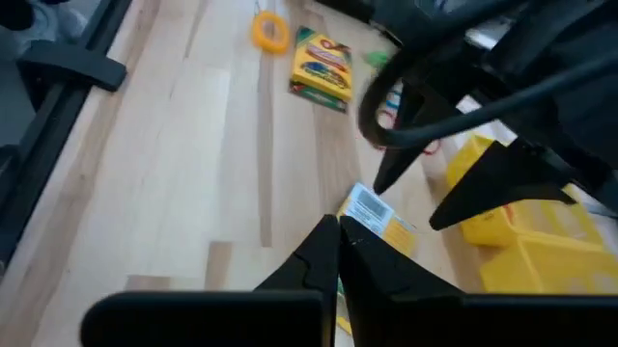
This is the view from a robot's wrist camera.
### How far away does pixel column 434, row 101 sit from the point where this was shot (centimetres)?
15.4 centimetres.

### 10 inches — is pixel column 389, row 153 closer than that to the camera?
yes

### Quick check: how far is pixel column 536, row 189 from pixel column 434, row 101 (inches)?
I'd say 3.3 inches.

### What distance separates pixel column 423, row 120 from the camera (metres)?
Maybe 0.163 metres.

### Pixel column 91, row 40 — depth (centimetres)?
25.1 centimetres or so.

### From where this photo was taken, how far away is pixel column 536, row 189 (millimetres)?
176 millimetres or so.

